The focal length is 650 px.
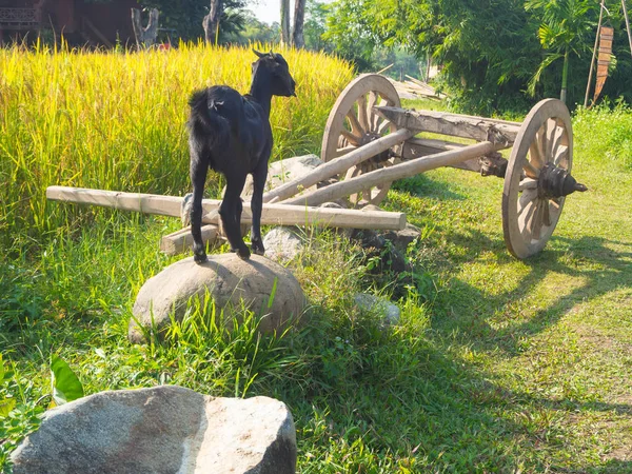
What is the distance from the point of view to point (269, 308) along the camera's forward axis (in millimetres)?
3135

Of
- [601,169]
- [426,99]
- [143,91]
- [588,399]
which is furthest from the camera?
[426,99]

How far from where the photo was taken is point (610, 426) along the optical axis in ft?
11.1

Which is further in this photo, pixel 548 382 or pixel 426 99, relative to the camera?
pixel 426 99

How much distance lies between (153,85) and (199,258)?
3.87 meters

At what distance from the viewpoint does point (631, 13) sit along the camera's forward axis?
14109mm

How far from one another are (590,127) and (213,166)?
32.7 feet

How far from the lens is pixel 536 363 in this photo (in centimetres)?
399

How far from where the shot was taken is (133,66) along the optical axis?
7.55 m

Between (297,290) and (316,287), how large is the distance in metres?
0.26

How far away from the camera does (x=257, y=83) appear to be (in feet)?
11.2

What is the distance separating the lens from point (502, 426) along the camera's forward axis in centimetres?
331

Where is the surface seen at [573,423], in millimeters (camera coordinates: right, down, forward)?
(1337, 970, 3389)

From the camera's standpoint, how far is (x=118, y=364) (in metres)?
3.06

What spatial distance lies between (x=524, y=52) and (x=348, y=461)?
13.6 metres

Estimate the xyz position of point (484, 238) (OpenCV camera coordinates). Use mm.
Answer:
(1594, 15, 6195)

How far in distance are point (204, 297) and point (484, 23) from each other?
13.2 meters

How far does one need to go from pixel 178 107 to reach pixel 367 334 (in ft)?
11.8

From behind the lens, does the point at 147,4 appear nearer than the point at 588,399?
No

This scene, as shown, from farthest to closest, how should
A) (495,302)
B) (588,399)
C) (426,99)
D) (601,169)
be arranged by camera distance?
(426,99), (601,169), (495,302), (588,399)

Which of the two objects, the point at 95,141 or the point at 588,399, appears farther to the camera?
the point at 95,141

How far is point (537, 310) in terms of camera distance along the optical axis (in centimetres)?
477

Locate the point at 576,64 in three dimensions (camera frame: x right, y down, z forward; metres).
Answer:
(5.66, -3.74, 14.16)
